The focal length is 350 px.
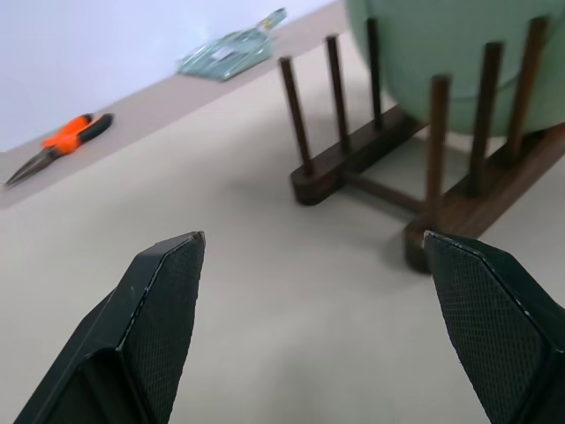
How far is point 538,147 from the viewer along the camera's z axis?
20.8 centimetres

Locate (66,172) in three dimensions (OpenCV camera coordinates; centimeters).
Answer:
(-24.2, -4.7, 38.7)

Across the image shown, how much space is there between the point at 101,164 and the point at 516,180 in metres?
0.379

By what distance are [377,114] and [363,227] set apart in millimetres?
99

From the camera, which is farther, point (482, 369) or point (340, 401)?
point (340, 401)

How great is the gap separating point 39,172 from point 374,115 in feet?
1.267

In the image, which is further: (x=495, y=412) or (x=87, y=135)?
(x=87, y=135)

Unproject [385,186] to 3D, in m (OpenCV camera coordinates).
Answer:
(0.063, -0.017, 0.217)

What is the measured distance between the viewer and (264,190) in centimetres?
26.6

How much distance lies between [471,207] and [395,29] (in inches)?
4.88

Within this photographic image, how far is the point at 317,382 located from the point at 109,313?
0.104 meters

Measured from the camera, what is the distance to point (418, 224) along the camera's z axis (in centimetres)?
17.6

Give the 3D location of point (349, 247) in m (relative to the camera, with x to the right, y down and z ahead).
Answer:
(0.038, 0.019, 0.202)

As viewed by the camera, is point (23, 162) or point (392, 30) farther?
point (23, 162)

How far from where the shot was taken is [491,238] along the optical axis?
0.186m

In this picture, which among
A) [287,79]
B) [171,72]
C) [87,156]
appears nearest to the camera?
[287,79]

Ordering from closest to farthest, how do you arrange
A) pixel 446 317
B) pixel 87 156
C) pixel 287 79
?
pixel 446 317 < pixel 287 79 < pixel 87 156

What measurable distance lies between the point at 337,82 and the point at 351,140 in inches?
2.04

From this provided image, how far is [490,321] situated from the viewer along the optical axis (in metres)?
0.071

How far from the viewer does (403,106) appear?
256 millimetres

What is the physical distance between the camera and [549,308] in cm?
6.2

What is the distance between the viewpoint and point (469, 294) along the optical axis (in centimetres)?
7.9

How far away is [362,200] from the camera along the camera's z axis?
233 millimetres
